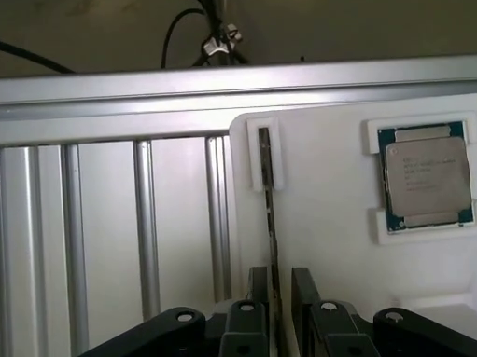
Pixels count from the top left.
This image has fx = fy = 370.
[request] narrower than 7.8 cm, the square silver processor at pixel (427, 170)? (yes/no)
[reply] Yes
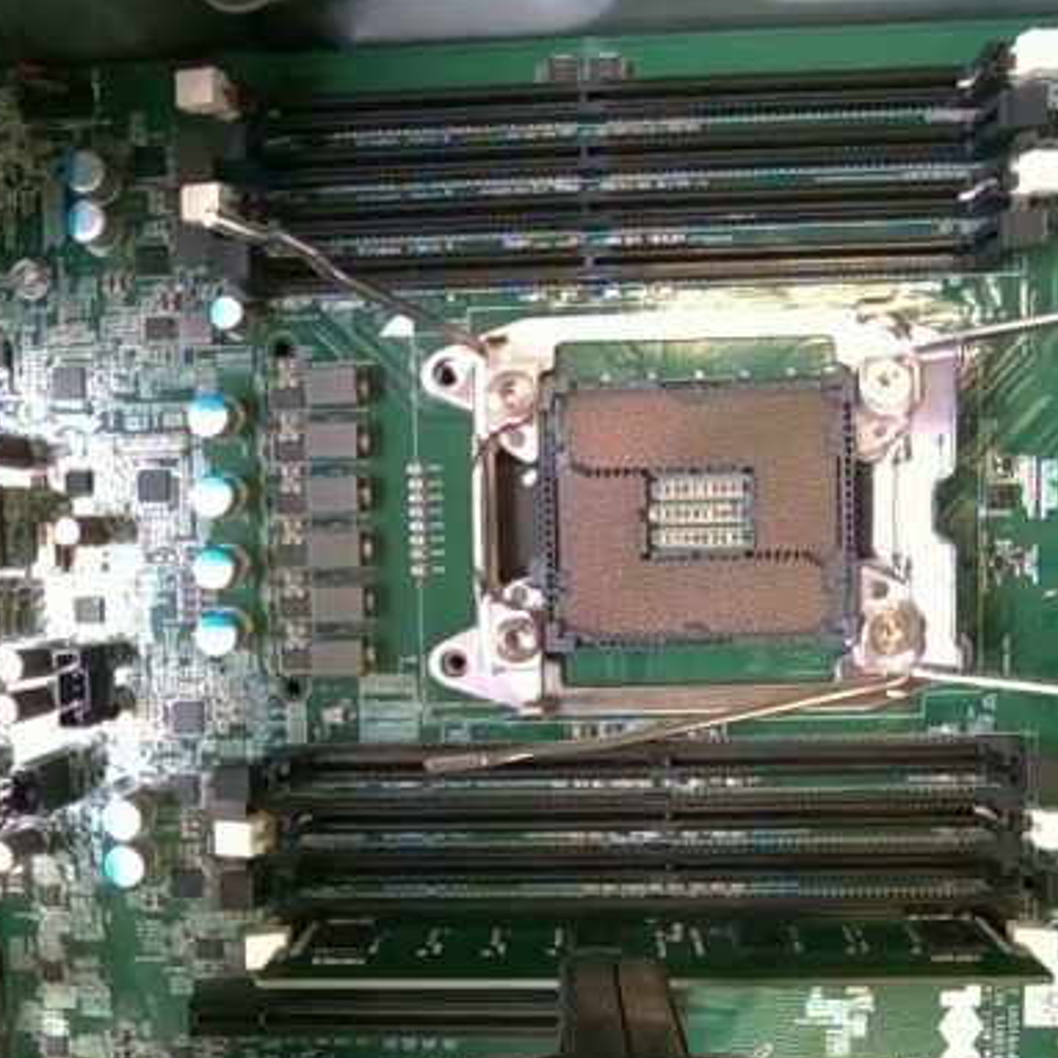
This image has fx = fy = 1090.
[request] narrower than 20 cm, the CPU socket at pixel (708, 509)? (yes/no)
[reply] Yes
